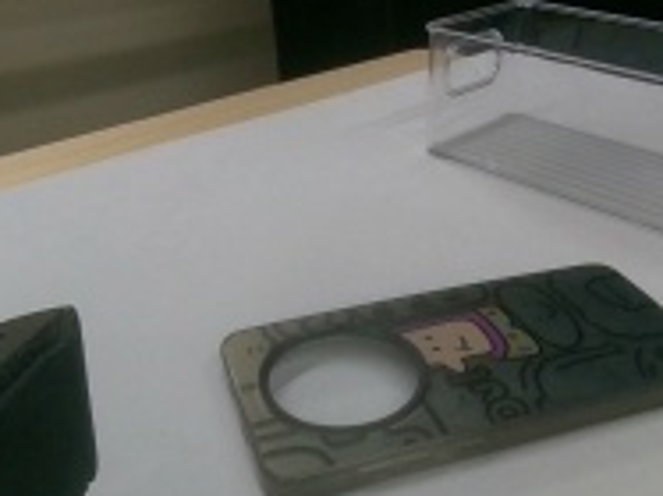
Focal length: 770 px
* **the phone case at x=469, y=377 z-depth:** 9.8 in
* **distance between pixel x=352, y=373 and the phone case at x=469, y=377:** 1.8 in
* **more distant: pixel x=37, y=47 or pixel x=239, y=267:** pixel x=37, y=47
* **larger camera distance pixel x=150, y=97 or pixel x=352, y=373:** pixel x=150, y=97
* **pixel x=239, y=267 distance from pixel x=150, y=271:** 1.5 in
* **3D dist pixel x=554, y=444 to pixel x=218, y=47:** 65.2 in
